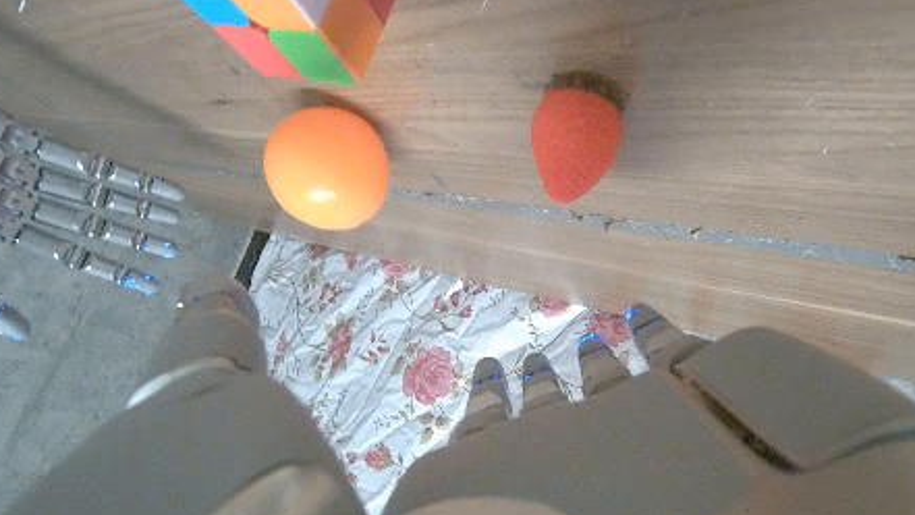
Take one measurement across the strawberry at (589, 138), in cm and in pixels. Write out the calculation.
Real span: about 3.9 cm
Edges: (532, 138), (623, 138)
Span in the image = 623 - 532 = 91 px
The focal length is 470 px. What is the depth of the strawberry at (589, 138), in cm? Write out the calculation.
Depth = focal length * real span / span in the image = 470 * 3.9 / 91 = 20.1 cm
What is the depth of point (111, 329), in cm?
83.2
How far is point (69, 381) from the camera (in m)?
0.798
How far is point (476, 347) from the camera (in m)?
0.656
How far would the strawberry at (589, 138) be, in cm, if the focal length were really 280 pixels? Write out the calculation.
Depth = focal length * real span / span in the image = 280 * 3.9 / 91 = 12.0 cm
